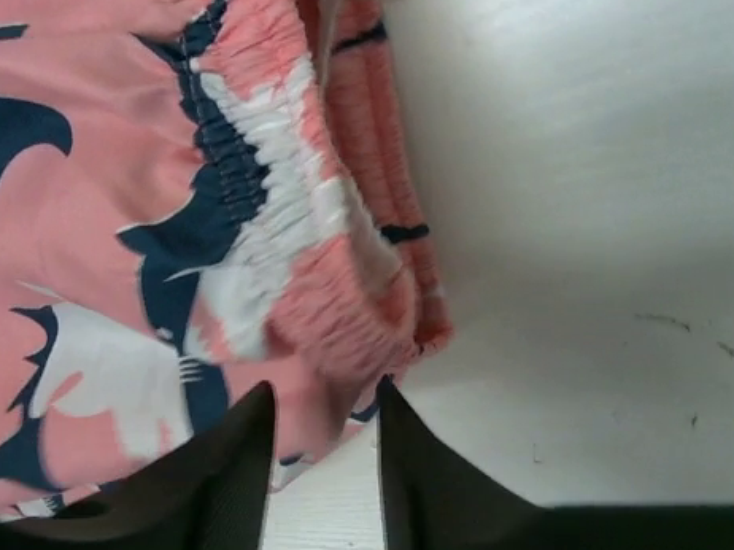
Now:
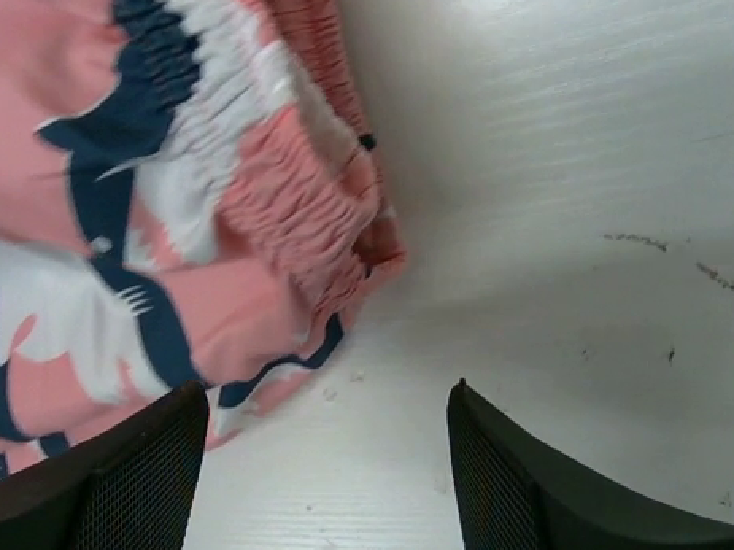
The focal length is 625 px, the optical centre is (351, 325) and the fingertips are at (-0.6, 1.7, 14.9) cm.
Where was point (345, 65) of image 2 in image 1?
[405, 166]
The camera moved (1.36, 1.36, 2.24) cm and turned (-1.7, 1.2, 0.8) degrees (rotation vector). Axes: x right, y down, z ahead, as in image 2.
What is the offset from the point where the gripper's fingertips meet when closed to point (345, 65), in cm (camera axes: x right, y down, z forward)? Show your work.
Match in image 1: (405, 166)
Lens distortion: small
Corrected for the turn = (405, 166) rotated by (1.7, -1.2, -0.8) degrees = (390, 146)
Disparity in y = 146 - 65 = 81 px
Pixels from centre = 146 - 325 = -179 px
Depth = (focal length * move down - pixels from centre * move ahead) / disparity = (625 * 1.36 - (-179) * 2.24) / 81 = (850 - (-400.96)) / 81 = 1250.96 / 81 = 15.4 cm
Right of the camera = (x - centre x) * depth / focal length = (345 - 351) * 15.4 / 625 = -0.1 cm
Down from the camera = (y - centre y) * depth / focal length = (65 - 325) * 15.4 / 625 = -6.4 cm
From the fingertips = (right, down, depth) - fingertips = (-0.1, -6.4, 15.4) - (-0.6, 1.7, 14.9) = (0.5, -8.1, 0.5) cm
Between the fingers? no
